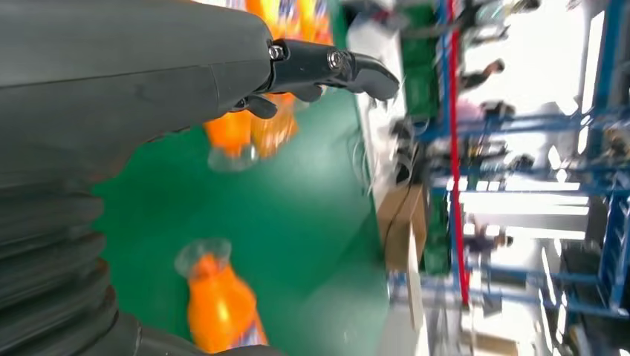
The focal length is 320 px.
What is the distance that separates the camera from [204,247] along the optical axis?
0.40 m
